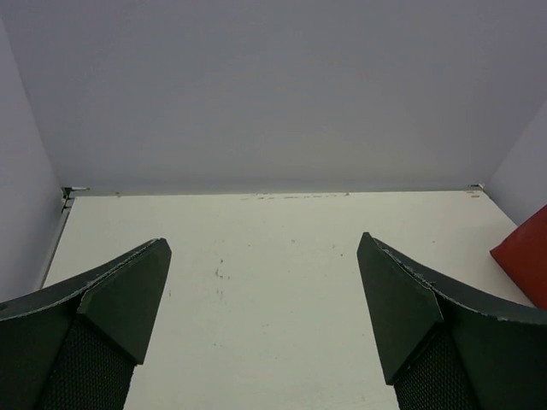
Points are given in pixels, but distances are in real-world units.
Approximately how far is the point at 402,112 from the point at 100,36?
655mm

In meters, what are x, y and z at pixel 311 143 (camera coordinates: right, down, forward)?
(0.079, -0.157, 0.812)

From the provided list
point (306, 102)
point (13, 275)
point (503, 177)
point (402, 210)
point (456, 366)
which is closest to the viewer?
point (456, 366)

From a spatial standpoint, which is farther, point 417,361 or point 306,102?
point 306,102

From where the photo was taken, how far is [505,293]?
70.3cm

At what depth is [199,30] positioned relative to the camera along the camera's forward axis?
0.599 m

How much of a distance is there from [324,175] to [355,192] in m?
0.101

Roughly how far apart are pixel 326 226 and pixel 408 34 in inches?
17.30

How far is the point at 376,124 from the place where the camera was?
810 mm

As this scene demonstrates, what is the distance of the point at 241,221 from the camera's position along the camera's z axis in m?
0.754

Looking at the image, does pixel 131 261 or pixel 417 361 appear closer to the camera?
pixel 417 361

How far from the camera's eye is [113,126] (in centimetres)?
69.2

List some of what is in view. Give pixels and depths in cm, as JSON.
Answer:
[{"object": "bag", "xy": [526, 257], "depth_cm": 69.6}]

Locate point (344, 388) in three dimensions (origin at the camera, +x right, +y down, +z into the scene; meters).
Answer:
(0.101, 0.282, 0.516)

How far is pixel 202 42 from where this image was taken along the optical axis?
2.011 feet

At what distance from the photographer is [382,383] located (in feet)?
1.738

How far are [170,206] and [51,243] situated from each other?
0.242 m

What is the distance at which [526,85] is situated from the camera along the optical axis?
2.678ft
